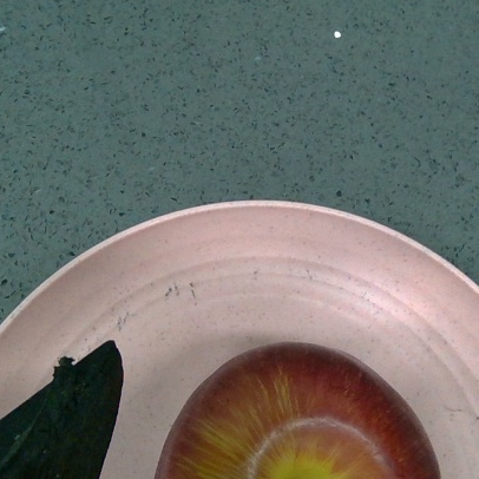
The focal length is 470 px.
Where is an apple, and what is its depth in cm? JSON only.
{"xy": [293, 451], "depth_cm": 10.7}
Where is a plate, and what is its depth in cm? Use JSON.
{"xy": [196, 286], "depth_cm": 18.9}
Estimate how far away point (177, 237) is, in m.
0.182
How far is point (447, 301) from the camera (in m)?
0.186
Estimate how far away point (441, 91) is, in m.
0.262
